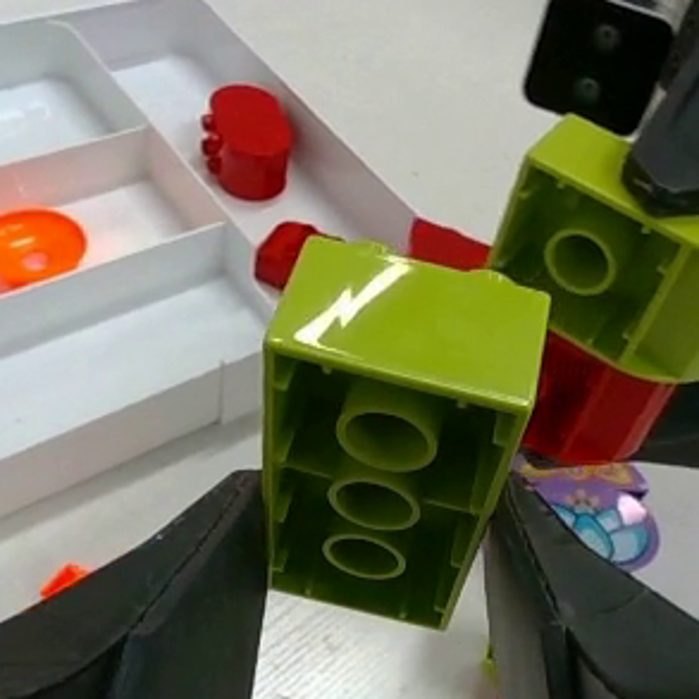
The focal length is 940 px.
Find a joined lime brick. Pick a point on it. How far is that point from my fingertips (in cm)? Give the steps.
Where the fingertips would meet: at (390, 492), depth: about 14.9 cm
Joined lime brick: at (399, 363), depth: about 11.0 cm
Forward = object depth - fingertip depth = 11.0 - 14.9 = -3.9 cm
Right of the fingertips: about 0.3 cm
Down from the fingertips: about -1.9 cm
Straight-line distance = sqrt(forward^2 + right^2 + down^2) = sqrt((-3.9)^2 + 0.3^2 + (-1.9)^2) = 4.3 cm
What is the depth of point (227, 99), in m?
0.505
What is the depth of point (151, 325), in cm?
43.4
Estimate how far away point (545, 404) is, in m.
0.196
